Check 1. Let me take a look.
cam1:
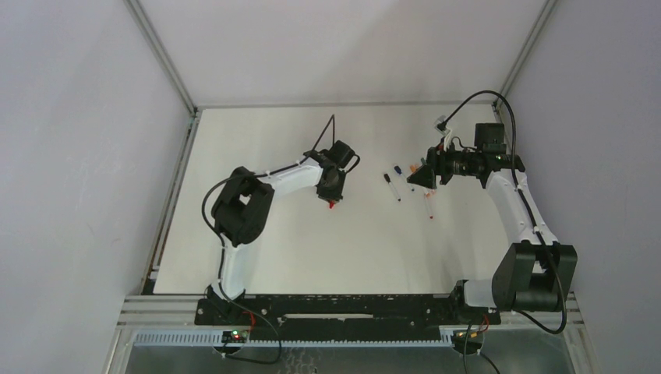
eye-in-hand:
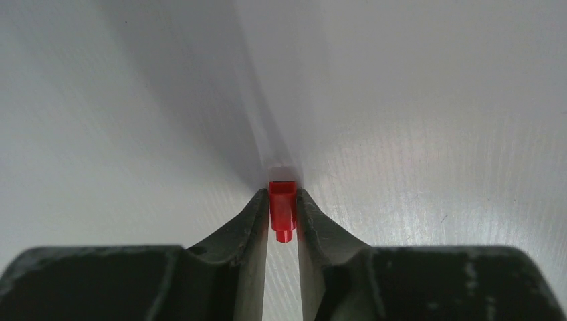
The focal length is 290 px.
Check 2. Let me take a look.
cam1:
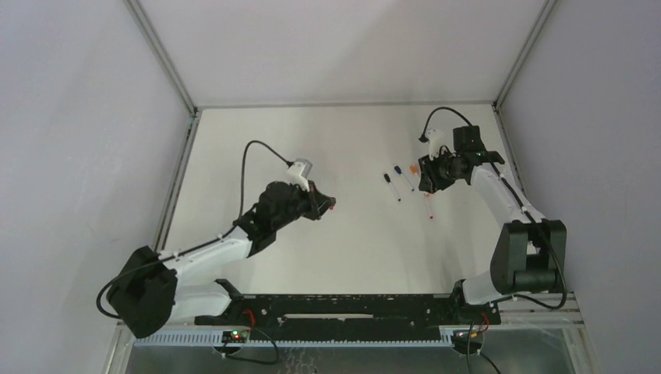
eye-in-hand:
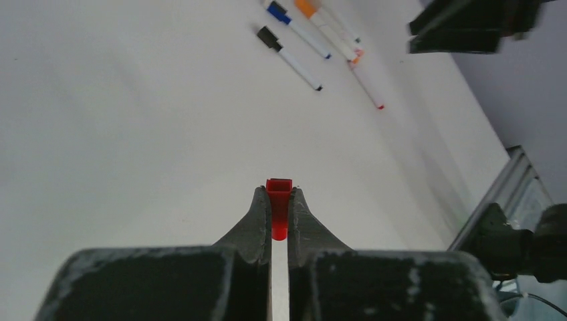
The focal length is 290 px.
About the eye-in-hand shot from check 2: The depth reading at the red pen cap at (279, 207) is 11.5 centimeters.
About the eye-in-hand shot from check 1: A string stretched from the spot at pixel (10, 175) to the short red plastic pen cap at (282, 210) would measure 13.8 centimeters.
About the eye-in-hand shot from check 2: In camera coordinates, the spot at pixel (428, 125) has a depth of 47.6 centimeters.
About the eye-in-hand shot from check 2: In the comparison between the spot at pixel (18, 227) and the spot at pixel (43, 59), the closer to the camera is the spot at pixel (18, 227).
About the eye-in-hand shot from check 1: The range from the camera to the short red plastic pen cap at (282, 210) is 14.7 centimeters.
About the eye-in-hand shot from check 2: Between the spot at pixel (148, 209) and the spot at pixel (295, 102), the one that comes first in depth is the spot at pixel (148, 209).
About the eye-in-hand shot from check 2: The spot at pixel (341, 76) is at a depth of 40.5 centimeters.
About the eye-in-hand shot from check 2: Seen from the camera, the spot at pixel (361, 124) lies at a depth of 39.7 centimeters.
